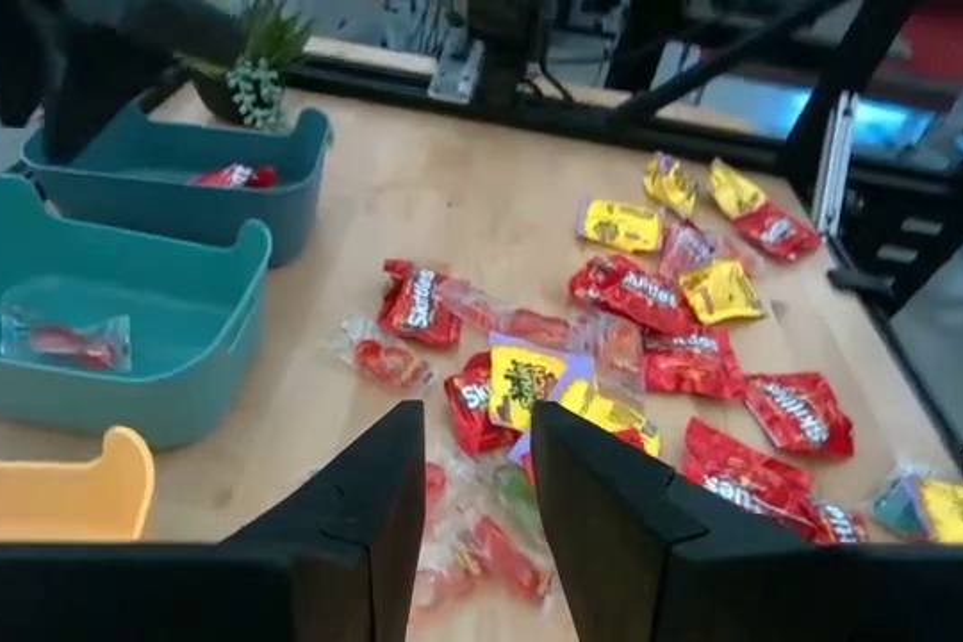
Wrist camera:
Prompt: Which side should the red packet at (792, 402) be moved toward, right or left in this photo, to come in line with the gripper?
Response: Left.

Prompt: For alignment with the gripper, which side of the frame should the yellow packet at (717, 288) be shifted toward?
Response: Left.

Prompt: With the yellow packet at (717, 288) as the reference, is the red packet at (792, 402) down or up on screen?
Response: Down.

